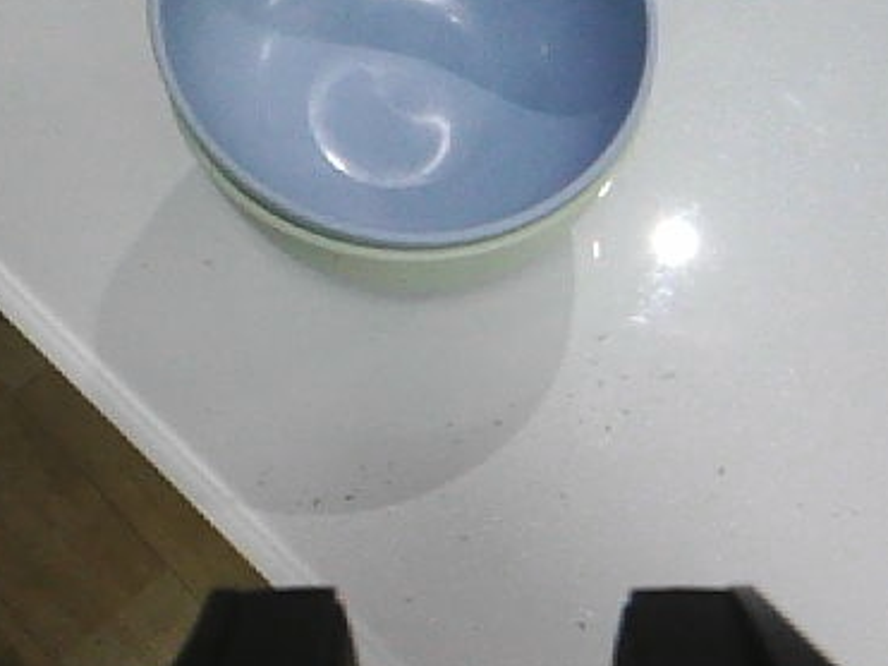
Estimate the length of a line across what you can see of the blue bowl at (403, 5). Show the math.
Real span: about 13.6 cm
Edge pixels: (151, 31), (649, 31)
Span in the image = 649 - 151 = 498 px
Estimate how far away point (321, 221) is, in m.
0.301
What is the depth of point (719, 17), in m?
0.421
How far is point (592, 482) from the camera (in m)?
0.344
